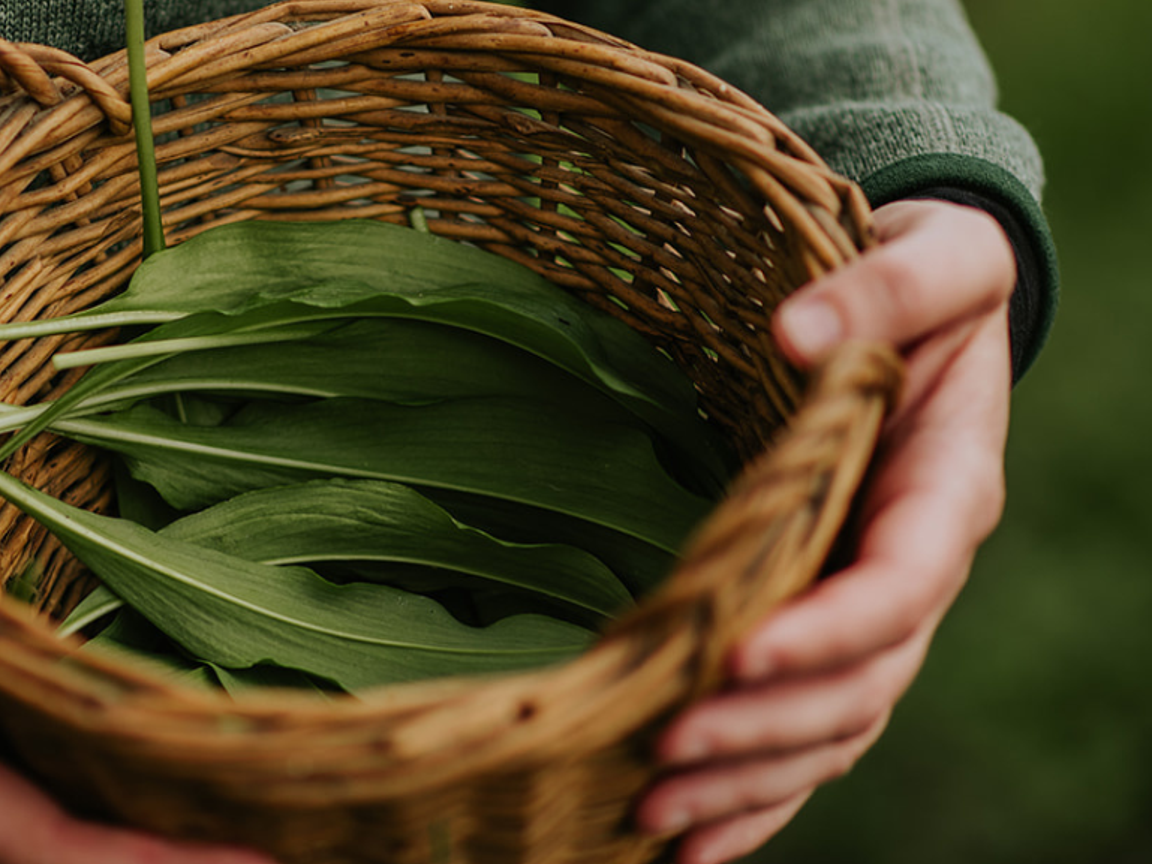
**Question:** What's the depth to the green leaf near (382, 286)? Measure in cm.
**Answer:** The depth is 55.2 centimeters.

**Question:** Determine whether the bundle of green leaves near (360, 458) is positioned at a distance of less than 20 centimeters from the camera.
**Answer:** no

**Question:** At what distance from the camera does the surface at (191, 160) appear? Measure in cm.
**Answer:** It's roughly 54.9 centimeters from the lens.

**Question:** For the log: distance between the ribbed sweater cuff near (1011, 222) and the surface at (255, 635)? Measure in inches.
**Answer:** Straight line: 8.5 inches.

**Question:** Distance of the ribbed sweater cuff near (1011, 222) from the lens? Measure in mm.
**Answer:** Estimated at 534 millimeters.

